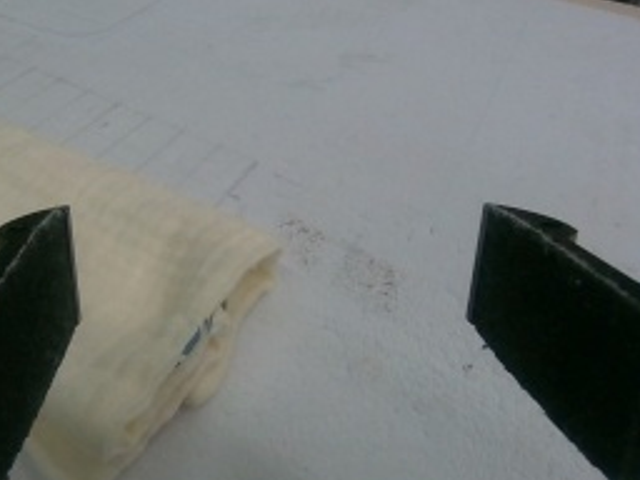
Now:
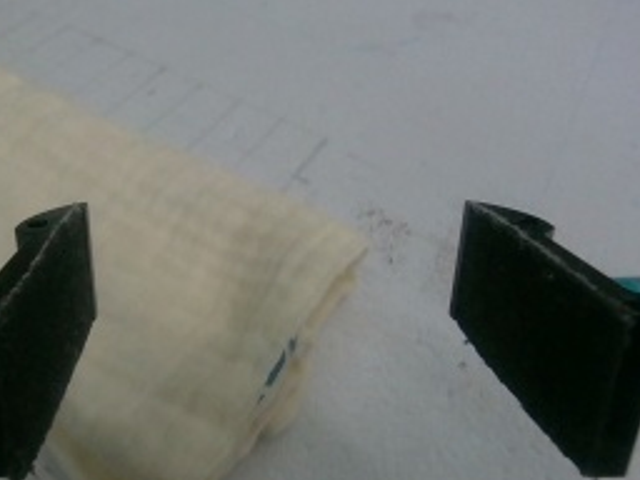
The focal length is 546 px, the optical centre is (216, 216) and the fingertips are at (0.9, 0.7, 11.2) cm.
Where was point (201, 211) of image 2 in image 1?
[141, 220]
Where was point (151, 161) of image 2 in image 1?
[101, 180]
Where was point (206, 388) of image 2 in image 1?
[133, 358]
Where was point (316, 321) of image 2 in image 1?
[236, 309]
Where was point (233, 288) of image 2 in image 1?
[165, 283]
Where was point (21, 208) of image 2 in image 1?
out of view
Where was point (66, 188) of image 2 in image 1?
[27, 203]
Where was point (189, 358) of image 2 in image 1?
[124, 338]
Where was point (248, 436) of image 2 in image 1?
[171, 399]
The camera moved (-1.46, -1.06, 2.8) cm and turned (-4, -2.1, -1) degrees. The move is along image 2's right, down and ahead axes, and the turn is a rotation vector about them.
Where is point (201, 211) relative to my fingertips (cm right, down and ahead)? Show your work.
Match in image 1: (141, 220)
Lens distortion: small
Corrected for the turn = (141, 220) rotated by (4, 2.1, 1) degrees = (161, 181)
Disparity in x = 161 - 201 = -40 px
Pixels from centre = 161 - 216 = -55 px
Depth = (focal length · move right - pixels from centre · move ahead) / disparity = (546 · (-1.46) - (-55) · 2.8) / (-40) = (-797.16 - (-154)) / (-40) = -643.16 / (-40) = 16.1 cm
Right of the camera = (x - centre x) · depth / focal length = (201 - 216) · 16.1 / 546 = -0.4 cm
Down from the camera = (y - centre y) · depth / focal length = (211 - 216) · 16.1 / 546 = -0.1 cm
Offset = (right, down, depth) - fingertips = (-0.4, -0.1, 16.1) - (0.9, 0.7, 11.2) = (-1.3, -0.8, 4.9) cm
Would closing now pinch that exact spot? no
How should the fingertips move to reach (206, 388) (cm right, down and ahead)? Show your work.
Match in image 1: (133, 358)
Lens distortion: small
Corrected for the turn = (133, 358) rotated by (4, 2.1, 1) degrees = (152, 316)
Disparity in y = 316 - 388 = -72 px
Pixels from centre = 316 - 216 = 100 px
Depth = (focal length · move down - pixels from centre · move ahead) / disparity = (546 · (-1.06) - 100 · 2.8) / (-72) = (-578.76 - 280) / (-72) = -858.76 / (-72) = 11.9 cm
Right of the camera = (x - centre x) · depth / focal length = (206 - 216) · 11.9 / 546 = -0.2 cm
Down from the camera = (y - centre y) · depth / focal length = (388 - 216) · 11.9 / 546 = 3.7 cm
Offset = (right, down, depth) - fingertips = (-0.2, 3.7, 11.9) - (0.9, 0.7, 11.2) = (-1.1, 3.0, 0.7) cm
Would closing now pinch that exact spot? no
